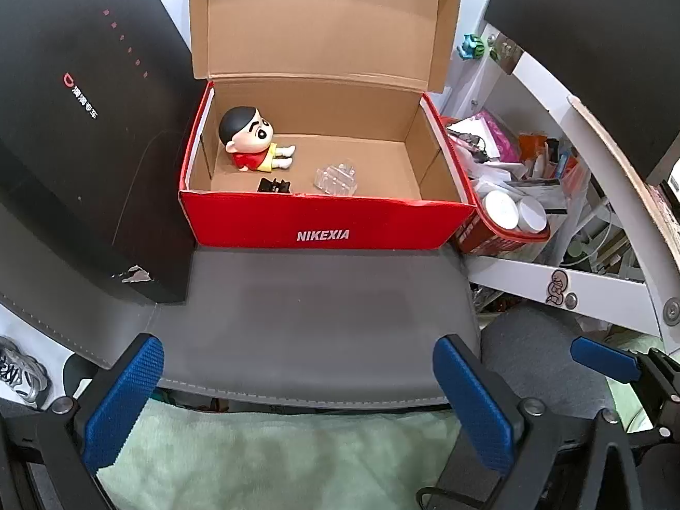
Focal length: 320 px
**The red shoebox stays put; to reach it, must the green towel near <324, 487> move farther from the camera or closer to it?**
Farther

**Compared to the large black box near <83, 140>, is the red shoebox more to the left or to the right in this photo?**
Right

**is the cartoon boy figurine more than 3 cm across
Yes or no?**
Yes

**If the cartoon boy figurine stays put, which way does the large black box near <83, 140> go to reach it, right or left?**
Right

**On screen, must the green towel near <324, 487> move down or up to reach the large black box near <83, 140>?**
Up

